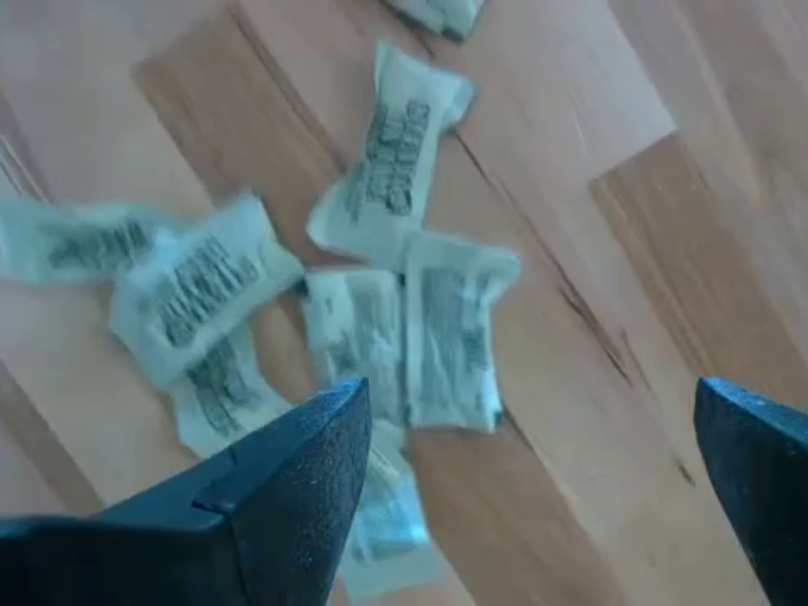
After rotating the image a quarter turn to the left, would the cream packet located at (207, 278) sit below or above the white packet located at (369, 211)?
Below.

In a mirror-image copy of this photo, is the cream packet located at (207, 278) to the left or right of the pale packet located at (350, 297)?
Right.

